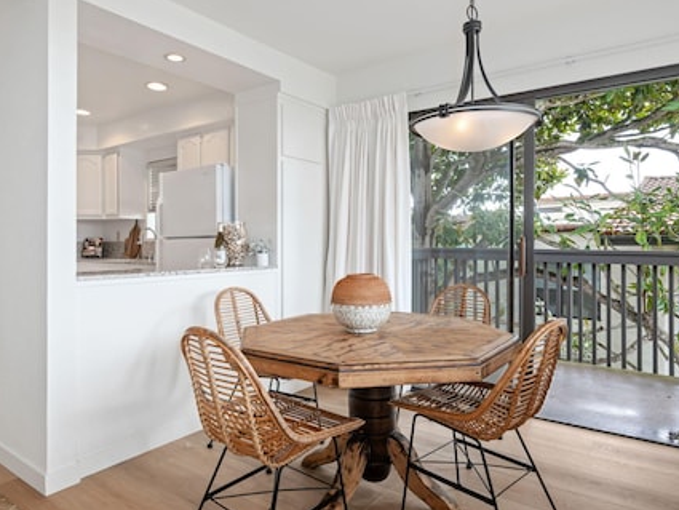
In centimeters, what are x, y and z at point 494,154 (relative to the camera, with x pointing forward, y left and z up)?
(348, -105, 69)

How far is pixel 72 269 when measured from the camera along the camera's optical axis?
228 cm

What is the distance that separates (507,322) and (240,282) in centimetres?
182

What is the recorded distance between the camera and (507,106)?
205 centimetres

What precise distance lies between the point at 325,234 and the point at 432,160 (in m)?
1.01

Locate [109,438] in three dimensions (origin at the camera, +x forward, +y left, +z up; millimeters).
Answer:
(2488, 1179, -937)

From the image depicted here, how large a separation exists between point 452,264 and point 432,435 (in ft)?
4.23

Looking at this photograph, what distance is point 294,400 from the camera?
2.22 m

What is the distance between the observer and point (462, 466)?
257cm

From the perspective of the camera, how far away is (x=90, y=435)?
2399 mm

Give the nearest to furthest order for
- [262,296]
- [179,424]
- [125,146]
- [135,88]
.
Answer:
[179,424] < [262,296] < [135,88] < [125,146]

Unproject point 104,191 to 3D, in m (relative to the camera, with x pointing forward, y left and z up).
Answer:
(5.54, 2.71, 0.74)

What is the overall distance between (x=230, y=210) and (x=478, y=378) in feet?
8.26

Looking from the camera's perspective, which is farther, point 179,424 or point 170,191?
point 170,191

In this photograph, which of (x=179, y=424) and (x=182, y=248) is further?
(x=182, y=248)

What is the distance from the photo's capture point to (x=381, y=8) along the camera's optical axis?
295 centimetres

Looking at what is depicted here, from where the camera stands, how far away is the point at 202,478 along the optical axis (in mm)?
2387

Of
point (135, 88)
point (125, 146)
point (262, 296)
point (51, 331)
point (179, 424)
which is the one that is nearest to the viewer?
point (51, 331)

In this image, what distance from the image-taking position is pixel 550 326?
5.84ft

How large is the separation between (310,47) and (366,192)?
1.12 metres

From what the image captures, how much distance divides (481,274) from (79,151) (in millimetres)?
4542

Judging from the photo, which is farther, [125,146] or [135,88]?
[125,146]

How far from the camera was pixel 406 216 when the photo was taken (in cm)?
371
